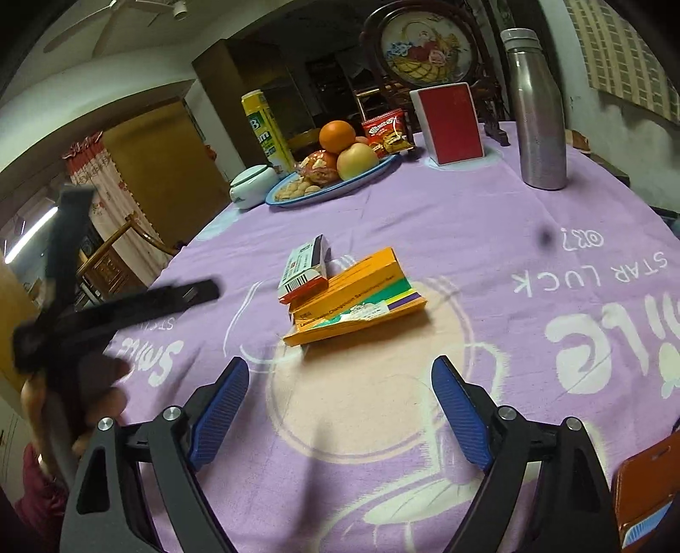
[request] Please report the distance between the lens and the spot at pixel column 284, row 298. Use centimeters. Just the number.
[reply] 21.7
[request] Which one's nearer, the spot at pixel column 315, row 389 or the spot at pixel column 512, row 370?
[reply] spot at pixel column 512, row 370
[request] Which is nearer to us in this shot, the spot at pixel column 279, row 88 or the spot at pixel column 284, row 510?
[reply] spot at pixel column 284, row 510
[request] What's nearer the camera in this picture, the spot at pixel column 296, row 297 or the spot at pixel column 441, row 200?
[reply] spot at pixel column 296, row 297
